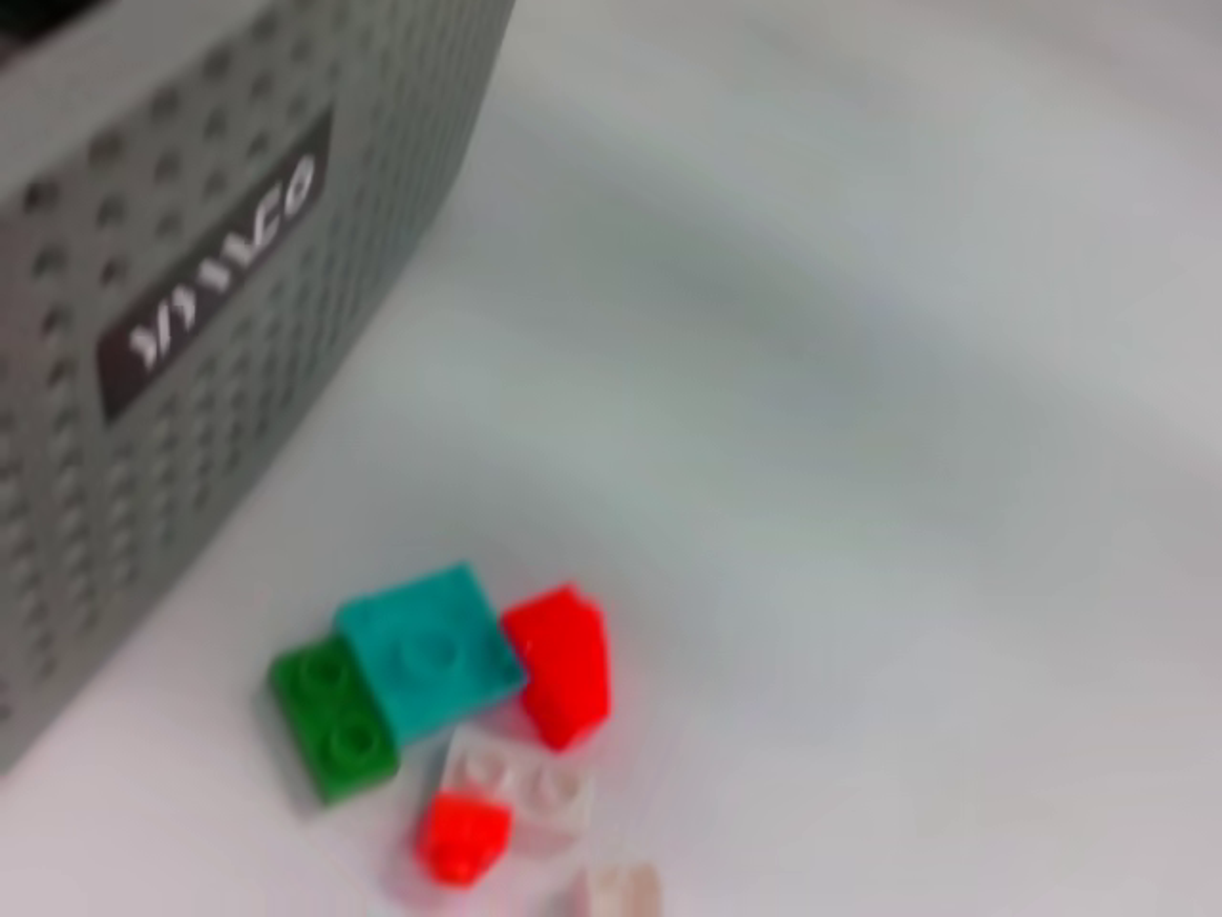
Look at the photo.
1. gripper aperture needed for the green block at pixel (335, 717) in cm? Reply in plain English.
1.7 cm or so.
2. Let's figure out how wide the teal block at pixel (430, 656) is. Give it in cm. Reply in plain English.
Probably around 3.2 cm.
3. The length of the green block at pixel (335, 717) is what in cm? Reply in plain English.
It's about 3.2 cm long.
4. Estimate the camera's range to the teal block at pixel (430, 656). Give it in cm. Reply in plain English.
Close to 24.3 cm.
